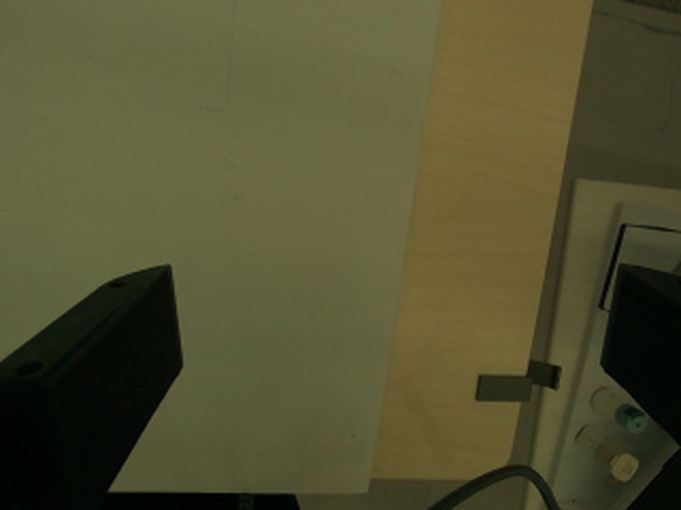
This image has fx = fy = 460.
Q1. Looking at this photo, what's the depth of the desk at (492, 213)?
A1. about 38.5 centimeters

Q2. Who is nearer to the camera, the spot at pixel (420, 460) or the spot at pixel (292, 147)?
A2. the spot at pixel (292, 147)

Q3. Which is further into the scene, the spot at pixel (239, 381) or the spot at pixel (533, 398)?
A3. the spot at pixel (533, 398)

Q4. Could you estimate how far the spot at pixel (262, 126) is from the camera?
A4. about 33.4 centimeters

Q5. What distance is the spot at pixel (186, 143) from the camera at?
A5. about 32.8 centimeters

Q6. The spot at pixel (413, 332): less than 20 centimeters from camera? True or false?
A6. false

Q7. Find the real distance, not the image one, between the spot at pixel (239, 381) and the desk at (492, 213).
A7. about 24.5 centimeters

